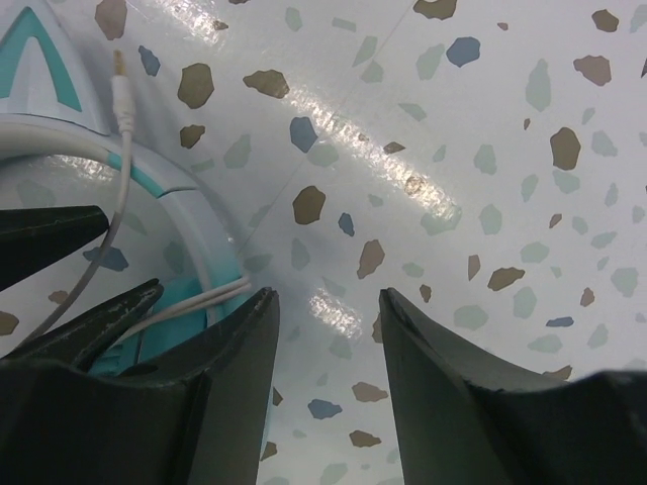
Q1. How far away does the headband at (173, 171) sit from the point where this was shot, in cm? Say it as you would aloud.
A1. Fifteen centimetres.

Q2. If you measured straight from the surface at (519, 31) to the surface at (316, 256) with a ruler, what would you get, in cm? Say it as you would aloud.
A2. Fourteen centimetres.

Q3. Determine whether the surface at (559, 191) is positioned at a distance of less than 9.4 centimetres from the camera. Reply YES or NO.
A3. NO.

